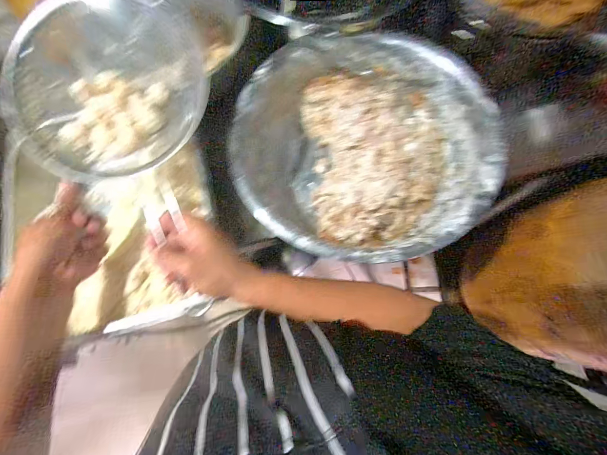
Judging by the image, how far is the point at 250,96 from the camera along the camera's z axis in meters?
0.400

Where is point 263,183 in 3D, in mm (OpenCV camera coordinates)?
(-57, -62, 406)

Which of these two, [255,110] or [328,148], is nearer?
[255,110]

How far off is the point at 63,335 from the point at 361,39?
55.1cm

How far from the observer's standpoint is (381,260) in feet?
1.083

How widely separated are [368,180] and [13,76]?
43.4 centimetres

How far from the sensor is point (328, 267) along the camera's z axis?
330 mm

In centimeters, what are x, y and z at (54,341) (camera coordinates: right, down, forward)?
(-25.2, 11.6, 29.2)

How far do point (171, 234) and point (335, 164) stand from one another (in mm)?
267

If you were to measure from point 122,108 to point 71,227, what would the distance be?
14.7 centimetres

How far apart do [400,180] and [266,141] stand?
211mm

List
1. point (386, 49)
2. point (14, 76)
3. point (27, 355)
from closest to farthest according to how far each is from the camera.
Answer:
1. point (27, 355)
2. point (14, 76)
3. point (386, 49)

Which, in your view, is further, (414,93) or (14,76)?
(414,93)

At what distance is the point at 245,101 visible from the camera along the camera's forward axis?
398 mm

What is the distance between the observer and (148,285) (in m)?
0.369

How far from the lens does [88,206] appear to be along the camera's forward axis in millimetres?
342

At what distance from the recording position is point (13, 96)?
32.0cm

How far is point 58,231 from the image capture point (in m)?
0.307

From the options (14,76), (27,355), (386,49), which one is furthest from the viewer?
(386,49)

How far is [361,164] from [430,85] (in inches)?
6.58

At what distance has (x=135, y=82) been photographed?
1.122ft

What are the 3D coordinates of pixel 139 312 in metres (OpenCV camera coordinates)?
(-0.202, 0.105, 0.354)

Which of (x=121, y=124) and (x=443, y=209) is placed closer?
(x=121, y=124)
